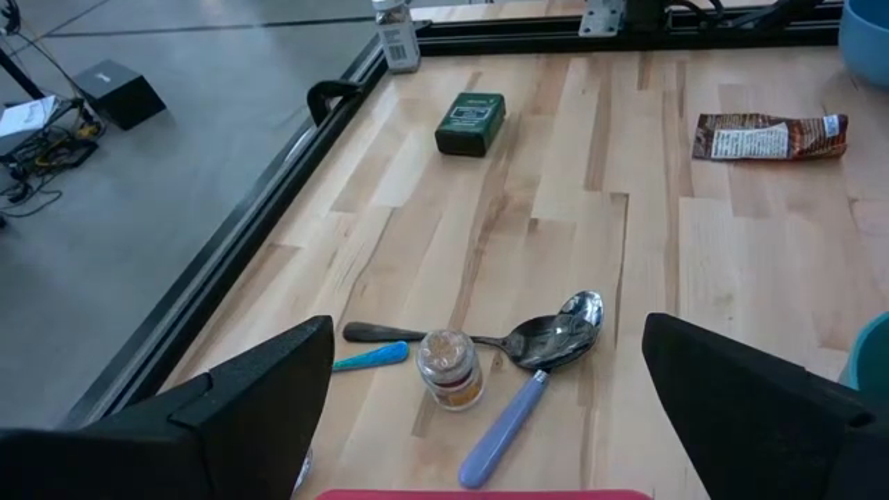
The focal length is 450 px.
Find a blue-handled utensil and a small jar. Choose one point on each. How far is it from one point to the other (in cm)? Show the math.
Blue-handled utensil: at (391, 354), depth ≈ 35.8 cm
Small jar: at (449, 365), depth ≈ 28.6 cm
Offset across the image ≈ 4.7 cm
Depth offset = 35.8 - 28.6 = 7.2 cm
Total distance = √(offset across the image² + depth offset²) = √(4.7² + 7.2²) = 8.6 cm
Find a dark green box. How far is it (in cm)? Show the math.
Pixel: (470, 124)
Opposite edges: (439, 125), (500, 125)
Span in pixels = 500 - 439 = 61 px
Real span ≈ 7.0 cm
Distance = focal length · real span / span in pixels = 450 · 7.0 / 61 = 51.6 cm
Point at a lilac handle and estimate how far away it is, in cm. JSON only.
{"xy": [479, 464], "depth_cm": 29.0}
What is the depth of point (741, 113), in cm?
47.6
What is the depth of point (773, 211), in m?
0.39
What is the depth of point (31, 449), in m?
0.04
